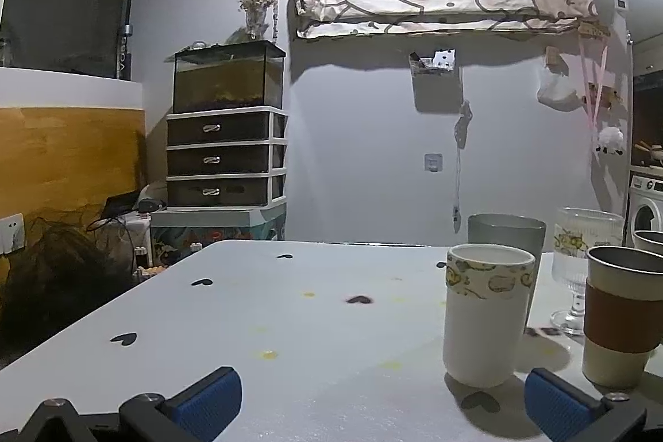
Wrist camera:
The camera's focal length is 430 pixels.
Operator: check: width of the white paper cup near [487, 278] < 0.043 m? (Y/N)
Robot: N
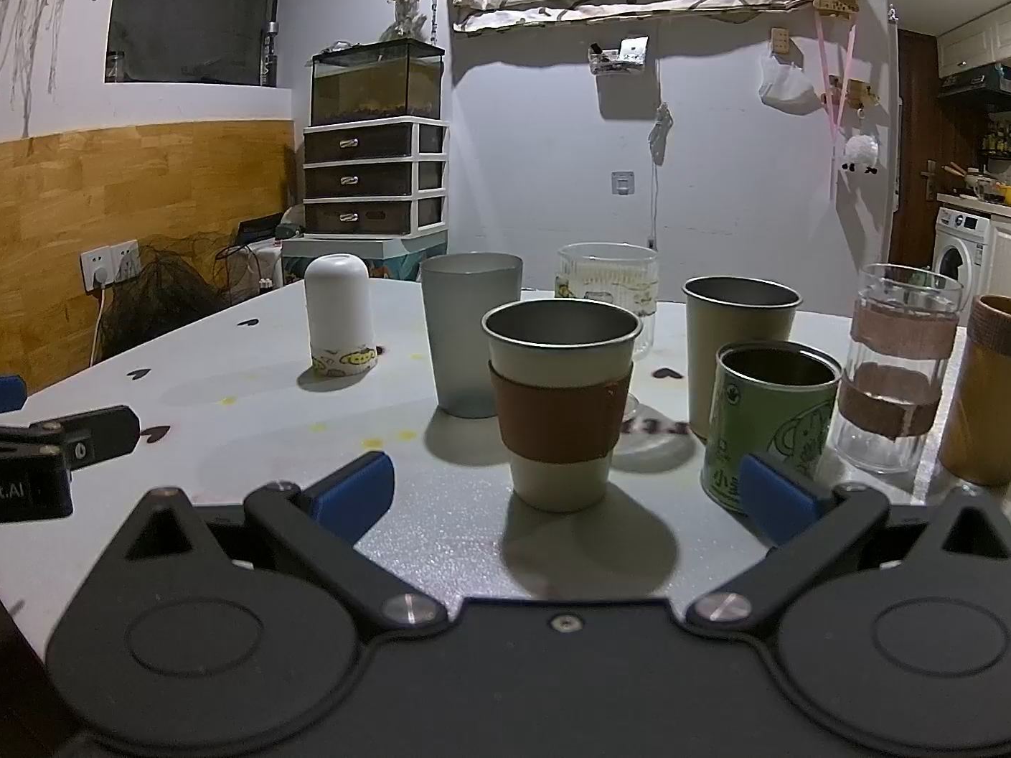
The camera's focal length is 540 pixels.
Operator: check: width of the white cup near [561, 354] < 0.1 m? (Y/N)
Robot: Y
